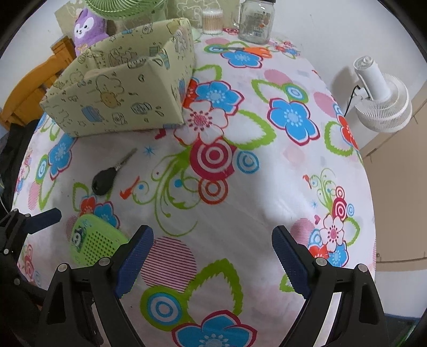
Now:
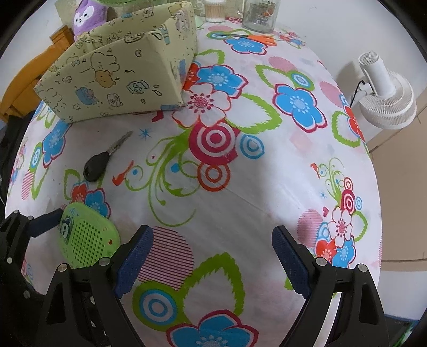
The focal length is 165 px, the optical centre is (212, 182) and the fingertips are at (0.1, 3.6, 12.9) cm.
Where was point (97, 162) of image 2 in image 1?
[105, 177]
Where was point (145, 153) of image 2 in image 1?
[150, 169]
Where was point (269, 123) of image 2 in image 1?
[263, 138]
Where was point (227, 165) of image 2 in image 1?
[225, 180]
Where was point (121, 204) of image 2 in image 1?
[129, 216]
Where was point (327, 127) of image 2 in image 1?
[319, 138]
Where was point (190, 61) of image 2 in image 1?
[189, 78]
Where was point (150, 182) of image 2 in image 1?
[155, 197]
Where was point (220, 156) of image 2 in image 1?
[218, 172]
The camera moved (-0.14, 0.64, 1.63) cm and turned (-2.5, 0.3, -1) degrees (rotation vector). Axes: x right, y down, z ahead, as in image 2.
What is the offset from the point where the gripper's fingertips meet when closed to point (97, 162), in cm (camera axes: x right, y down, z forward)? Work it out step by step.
In image 1: (105, 177)
Lens distortion: too large to triangulate
Depth by eye ≈ 14.9 cm
Right of the camera ≈ -12.7 cm
Down from the camera ≈ -2.2 cm
Offset = (right, down, depth) - fingertips = (-12.7, -2.2, 14.9) - (0.1, 3.6, 12.9) = (-12.8, -5.8, 2.0) cm
Would the fingertips close on that exact spot? no
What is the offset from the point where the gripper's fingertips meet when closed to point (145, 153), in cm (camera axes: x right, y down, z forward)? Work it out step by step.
In image 1: (150, 169)
Lens distortion: small
With the camera's turn undone = (150, 169) rotated by (2.5, -0.3, 1) degrees = (149, 161)
Parallax in y = 161 - 153 = 8 px, too small to triangulate
Depth by eye ≈ 15.4 cm
Right of the camera ≈ -6.7 cm
Down from the camera ≈ -3.0 cm
Offset = (right, down, depth) - fingertips = (-6.7, -3.0, 15.4) - (0.1, 3.6, 12.9) = (-6.8, -6.6, 2.5) cm
Would the fingertips close on that exact spot? no
